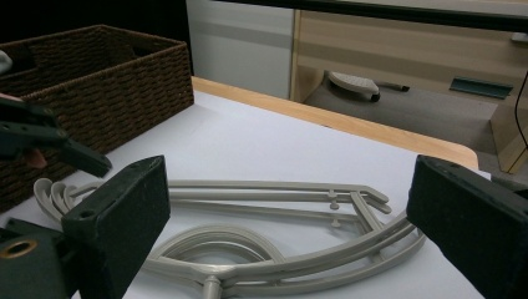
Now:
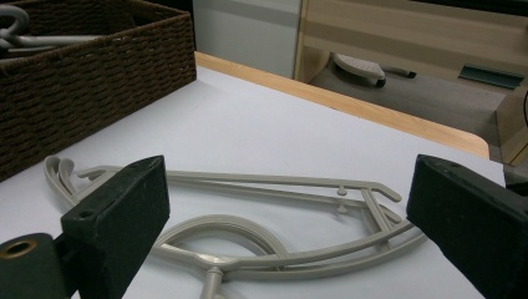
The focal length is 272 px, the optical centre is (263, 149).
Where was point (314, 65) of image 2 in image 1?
[309, 84]
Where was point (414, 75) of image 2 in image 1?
[407, 89]
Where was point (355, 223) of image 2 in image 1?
[349, 236]
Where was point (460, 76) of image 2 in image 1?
[451, 88]
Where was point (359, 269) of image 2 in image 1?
[354, 281]
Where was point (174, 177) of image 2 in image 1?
[174, 199]
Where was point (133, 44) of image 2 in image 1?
[134, 74]
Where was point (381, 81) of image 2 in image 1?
[376, 96]
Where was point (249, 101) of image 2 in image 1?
[245, 122]
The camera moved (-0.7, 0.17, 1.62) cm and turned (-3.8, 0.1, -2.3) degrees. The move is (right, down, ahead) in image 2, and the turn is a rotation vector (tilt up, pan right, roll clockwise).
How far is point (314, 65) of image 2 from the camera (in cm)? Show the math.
Match in image 1: (309, 84)
Lens distortion: small
With the camera's turn undone = (309, 84) rotated by (3.8, -0.1, 2.3) degrees = (312, 67)
Parallax in x = 312 - 314 = -2 px, too small to triangulate
Estimated depth ≈ 181.4 cm
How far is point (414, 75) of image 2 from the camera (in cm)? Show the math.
Match in image 1: (407, 89)
Lens distortion: small
With the camera's turn undone = (407, 89) rotated by (3.8, -0.1, 2.3) degrees = (411, 76)
Parallax in x = 411 - 414 = -3 px, too small to triangulate
Estimated depth ≈ 194.4 cm
